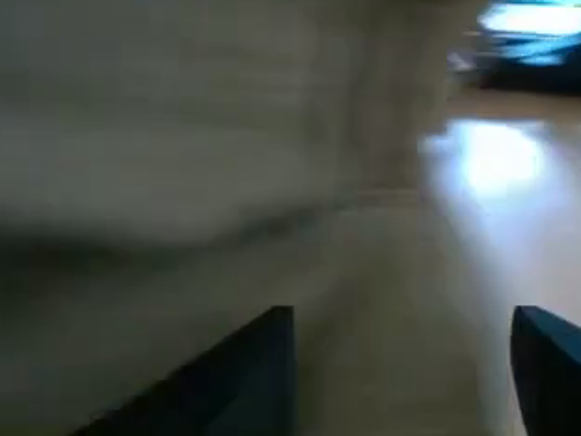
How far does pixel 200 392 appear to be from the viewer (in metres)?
0.073

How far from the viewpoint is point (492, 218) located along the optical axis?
0.317 metres

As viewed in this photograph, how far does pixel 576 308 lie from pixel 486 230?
0.061 metres

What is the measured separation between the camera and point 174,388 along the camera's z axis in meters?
0.073

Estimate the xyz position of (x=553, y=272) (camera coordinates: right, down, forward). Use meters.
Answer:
(0.130, 0.027, 0.287)

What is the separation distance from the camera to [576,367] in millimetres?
78

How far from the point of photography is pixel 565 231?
12.34 inches

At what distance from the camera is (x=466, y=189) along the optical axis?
0.338 meters

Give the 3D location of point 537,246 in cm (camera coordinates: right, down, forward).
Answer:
(12.8, 1.5, 30.3)

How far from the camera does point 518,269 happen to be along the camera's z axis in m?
0.287

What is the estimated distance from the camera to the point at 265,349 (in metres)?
0.094

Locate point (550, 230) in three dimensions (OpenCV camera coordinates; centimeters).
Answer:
(13.9, 0.7, 31.4)

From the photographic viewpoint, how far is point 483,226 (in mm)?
312
